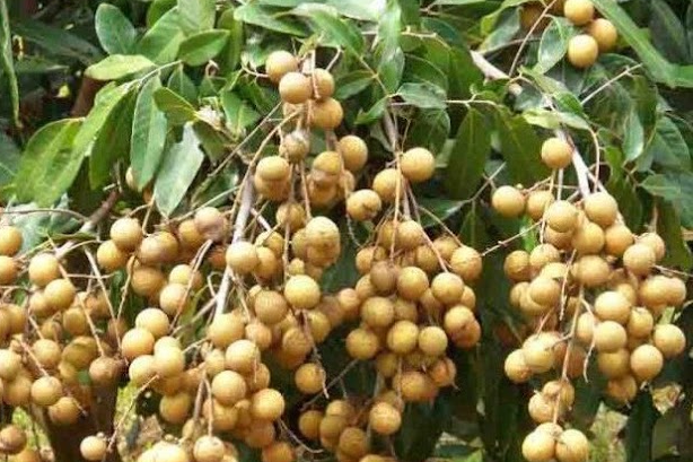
- Jaw opening for the hanging fruit bunch @ (585, 304)?
- 0.12 m
- Checking: how far is the hanging fruit bunch @ (585, 304) from my camera right now?
- 1.74 m
- The hanging fruit bunch @ (585, 304) — real length?
- 0.22 m
